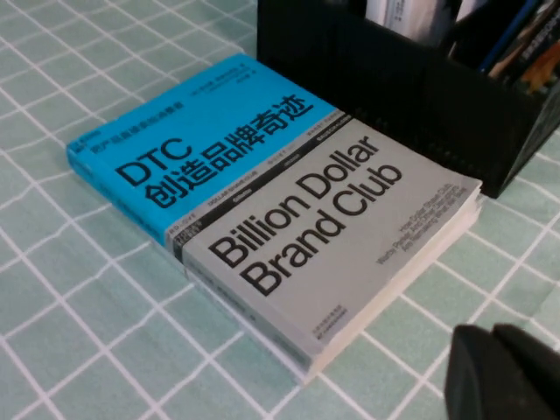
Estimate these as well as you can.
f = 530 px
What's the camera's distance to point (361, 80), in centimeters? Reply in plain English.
Point (361, 80) sits 40.5 centimeters from the camera.
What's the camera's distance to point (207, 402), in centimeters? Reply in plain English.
Point (207, 402) sits 28.7 centimeters from the camera.
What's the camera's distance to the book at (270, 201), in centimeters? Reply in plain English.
The book at (270, 201) sits 33.3 centimeters from the camera.
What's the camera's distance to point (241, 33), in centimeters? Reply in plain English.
Point (241, 33) sits 51.6 centimeters from the camera.
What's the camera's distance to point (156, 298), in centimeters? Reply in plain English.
Point (156, 298) sits 32.4 centimeters from the camera.
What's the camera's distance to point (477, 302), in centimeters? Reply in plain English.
Point (477, 302) sits 33.1 centimeters from the camera.
